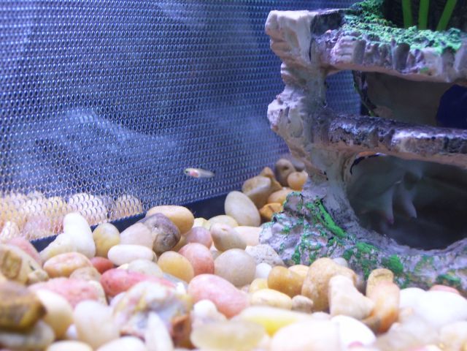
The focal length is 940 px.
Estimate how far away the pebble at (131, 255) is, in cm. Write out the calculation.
Edge pixels: (107, 258), (154, 252)
True size ≈ 2.1 cm
Apparent size = sqrt((154 - 107)^2 + (258 - 252)^2) = 47 px
Distance = focal length * true size / apparent size = 940 * 2.1 / 47 = 42.0 cm
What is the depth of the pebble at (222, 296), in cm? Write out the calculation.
Edge pixels: (190, 280), (246, 307)
True size ≈ 2.4 cm
Apparent size = sqrt((246 - 190)^2 + (307 - 280)^2) = 62 px
Distance = focal length * true size / apparent size = 940 * 2.4 / 62 = 36.4 cm
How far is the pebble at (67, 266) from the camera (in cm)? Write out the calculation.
Edge pixels: (46, 272), (85, 255)
True size ≈ 1.8 cm
Apparent size = sqrt((85 - 46)^2 + (272 - 255)^2) = 43 px
Distance = focal length * true size / apparent size = 940 * 1.8 / 43 = 39.3 cm
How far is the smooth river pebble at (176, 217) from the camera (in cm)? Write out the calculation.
Edge pixels: (150, 208), (190, 229)
True size ≈ 2.3 cm
Apparent size = sqrt((190 - 150)^2 + (229 - 208)^2) = 45 px
Distance = focal length * true size / apparent size = 940 * 2.3 / 45 = 48.0 cm
